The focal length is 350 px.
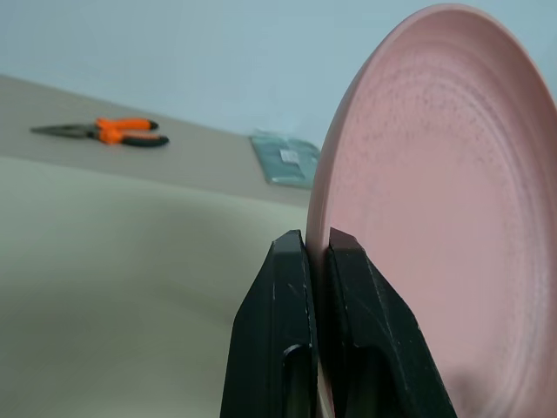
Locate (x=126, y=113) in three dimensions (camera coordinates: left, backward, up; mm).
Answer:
(233, -521, 151)

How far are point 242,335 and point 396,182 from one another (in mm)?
100

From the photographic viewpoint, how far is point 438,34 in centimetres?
13.9

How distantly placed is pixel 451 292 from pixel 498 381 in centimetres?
5.7

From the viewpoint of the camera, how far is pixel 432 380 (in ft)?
0.190

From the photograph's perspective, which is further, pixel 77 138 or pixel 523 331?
pixel 77 138

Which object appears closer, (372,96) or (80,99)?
(372,96)

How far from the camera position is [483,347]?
0.167m

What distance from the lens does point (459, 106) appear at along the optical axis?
163mm

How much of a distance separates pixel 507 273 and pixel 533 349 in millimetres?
42

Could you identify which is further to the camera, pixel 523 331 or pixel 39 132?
pixel 39 132

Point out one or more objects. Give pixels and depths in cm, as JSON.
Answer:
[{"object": "grey packet", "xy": [286, 159], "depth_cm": 58.7}]

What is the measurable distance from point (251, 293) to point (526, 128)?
0.631 ft

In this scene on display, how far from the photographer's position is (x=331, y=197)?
84 millimetres

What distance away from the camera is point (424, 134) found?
0.151 metres

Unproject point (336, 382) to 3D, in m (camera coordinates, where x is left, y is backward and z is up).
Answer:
(-0.011, -0.068, -0.034)

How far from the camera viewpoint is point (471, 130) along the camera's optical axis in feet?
0.560

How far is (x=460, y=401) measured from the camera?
0.151 meters
